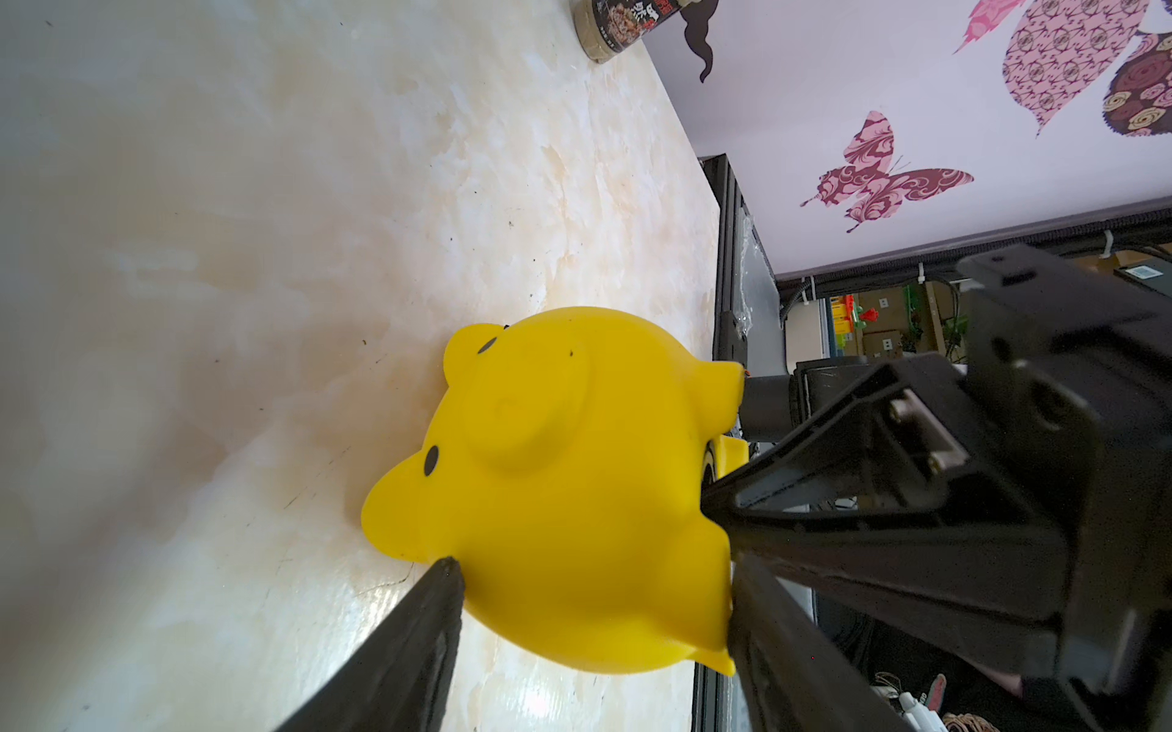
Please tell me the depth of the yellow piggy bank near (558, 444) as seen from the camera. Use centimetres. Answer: 10.3 centimetres.
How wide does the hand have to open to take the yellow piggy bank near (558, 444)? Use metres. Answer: 0.097 metres.
